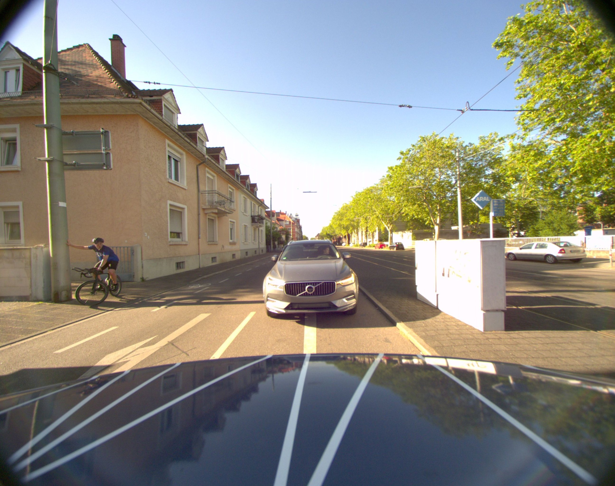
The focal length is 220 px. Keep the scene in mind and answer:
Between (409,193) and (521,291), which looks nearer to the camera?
(521,291)

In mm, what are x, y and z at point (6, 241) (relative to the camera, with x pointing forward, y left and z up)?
(9533, 13330, 176)

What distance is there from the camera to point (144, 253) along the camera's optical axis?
9.49m

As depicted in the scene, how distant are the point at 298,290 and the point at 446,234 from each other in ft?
160

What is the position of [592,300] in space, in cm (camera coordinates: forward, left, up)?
(529, -695, -134)

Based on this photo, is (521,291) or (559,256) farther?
(559,256)

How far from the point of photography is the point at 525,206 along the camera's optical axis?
40.6m

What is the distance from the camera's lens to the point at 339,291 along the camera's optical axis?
152 inches

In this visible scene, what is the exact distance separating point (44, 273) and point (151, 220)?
444 cm

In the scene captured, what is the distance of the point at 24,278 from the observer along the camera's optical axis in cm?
577

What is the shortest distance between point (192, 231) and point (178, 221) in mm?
1196

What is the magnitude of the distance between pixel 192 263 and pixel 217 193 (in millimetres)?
4858

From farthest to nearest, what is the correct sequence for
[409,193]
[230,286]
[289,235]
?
[289,235]
[409,193]
[230,286]

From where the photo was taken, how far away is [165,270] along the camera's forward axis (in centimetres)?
1075

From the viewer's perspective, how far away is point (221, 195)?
15.0m

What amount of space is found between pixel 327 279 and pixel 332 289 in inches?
15.1

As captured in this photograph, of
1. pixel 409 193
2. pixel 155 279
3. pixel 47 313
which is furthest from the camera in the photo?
pixel 409 193

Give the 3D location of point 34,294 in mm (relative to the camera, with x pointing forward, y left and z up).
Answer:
(5763, 7307, -1315)

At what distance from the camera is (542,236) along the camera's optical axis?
22.3 m

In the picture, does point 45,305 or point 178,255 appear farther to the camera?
point 178,255

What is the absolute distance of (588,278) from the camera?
820cm

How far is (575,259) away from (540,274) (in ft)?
24.5

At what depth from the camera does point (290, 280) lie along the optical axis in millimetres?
4077
